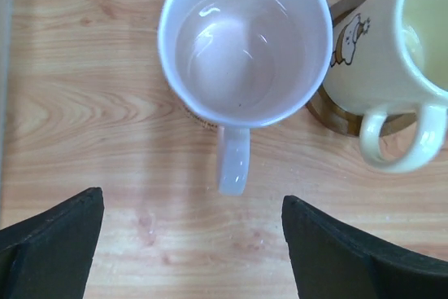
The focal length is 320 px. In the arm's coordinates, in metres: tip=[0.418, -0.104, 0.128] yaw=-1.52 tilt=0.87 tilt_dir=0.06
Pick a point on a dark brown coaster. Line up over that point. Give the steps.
Dark brown coaster: pixel (344, 122)
Going straight down, the gripper lands at: (194, 182)
Error right in the image ≈ 0.115 m
Error up in the image ≈ 0.049 m
Image right, in the arm's axes = (cos(yaw), sin(yaw)) = (cos(-1.52), sin(-1.52)) = (0.051, -0.999)
Image up, in the arm's axes = (-sin(yaw), cos(yaw)) = (0.999, 0.051)
Move = error right · image right + error up · image up = 0.115 · (0.051, -0.999) + 0.049 · (0.999, 0.051) = (0.055, -0.112) m
Target = tip + move = (0.418, -0.104) + (0.055, -0.112) = (0.473, -0.216) m
Distance to move = √(0.055² + (-0.112)²) = 0.125 m
Lined up already (within 0.02 m)? 0.125 ≥ 0.02, so no
